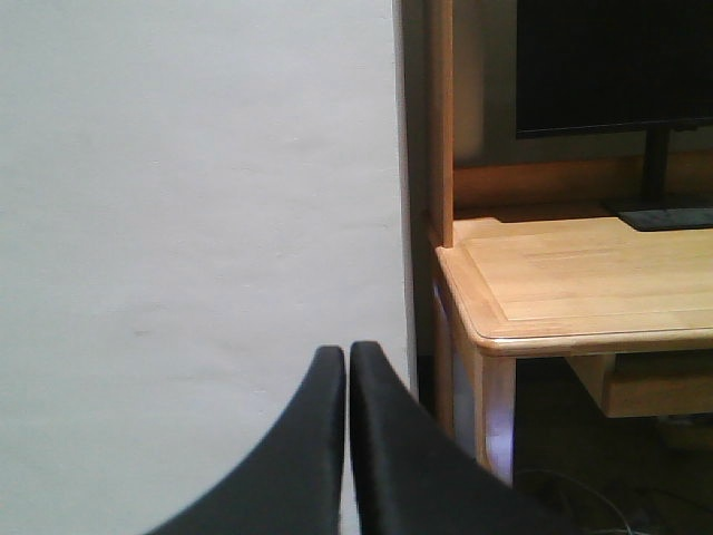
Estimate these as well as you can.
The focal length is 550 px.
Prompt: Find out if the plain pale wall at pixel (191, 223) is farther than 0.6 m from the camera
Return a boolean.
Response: True

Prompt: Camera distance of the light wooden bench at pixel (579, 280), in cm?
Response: I'd estimate 70.8 cm.

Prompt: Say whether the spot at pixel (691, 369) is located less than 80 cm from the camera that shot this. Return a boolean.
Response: True

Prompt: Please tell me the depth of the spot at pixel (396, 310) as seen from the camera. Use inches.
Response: 35.3 in.

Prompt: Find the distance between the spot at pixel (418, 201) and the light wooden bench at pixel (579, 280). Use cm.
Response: Somewhere around 38.6 cm.

